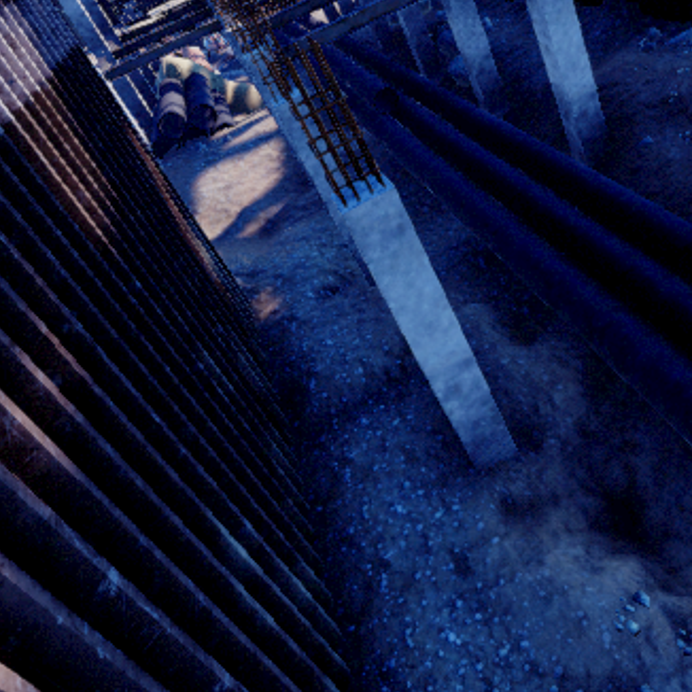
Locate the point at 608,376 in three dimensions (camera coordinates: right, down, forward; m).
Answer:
(4.05, 0.45, 10.11)

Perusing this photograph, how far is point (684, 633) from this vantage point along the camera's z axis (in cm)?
688

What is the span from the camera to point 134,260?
26.9 feet

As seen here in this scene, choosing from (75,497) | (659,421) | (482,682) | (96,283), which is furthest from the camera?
(659,421)

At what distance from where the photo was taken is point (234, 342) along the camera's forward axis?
1130 centimetres

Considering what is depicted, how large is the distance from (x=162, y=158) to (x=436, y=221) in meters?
13.3

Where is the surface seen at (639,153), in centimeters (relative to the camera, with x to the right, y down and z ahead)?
(561, -366, 1190)

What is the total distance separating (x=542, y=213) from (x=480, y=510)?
4.76 m

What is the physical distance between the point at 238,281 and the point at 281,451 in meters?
5.44

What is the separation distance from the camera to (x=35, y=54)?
8.60 meters

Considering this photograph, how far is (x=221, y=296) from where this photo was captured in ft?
39.3

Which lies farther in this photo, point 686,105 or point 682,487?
point 686,105

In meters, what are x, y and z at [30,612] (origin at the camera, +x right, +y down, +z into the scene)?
(-1.46, 1.23, 3.77)

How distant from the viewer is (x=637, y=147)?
12.0 metres

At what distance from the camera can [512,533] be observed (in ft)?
27.8

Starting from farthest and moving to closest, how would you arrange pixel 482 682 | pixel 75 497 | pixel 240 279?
pixel 240 279 → pixel 482 682 → pixel 75 497

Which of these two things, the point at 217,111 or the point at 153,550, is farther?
the point at 217,111

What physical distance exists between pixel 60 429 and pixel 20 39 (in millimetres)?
5878

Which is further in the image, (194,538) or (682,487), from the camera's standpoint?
(682,487)

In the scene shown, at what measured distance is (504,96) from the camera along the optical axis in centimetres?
1676

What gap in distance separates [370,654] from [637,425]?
4490mm

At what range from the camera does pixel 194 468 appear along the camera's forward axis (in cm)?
674

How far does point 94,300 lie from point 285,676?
12.0ft
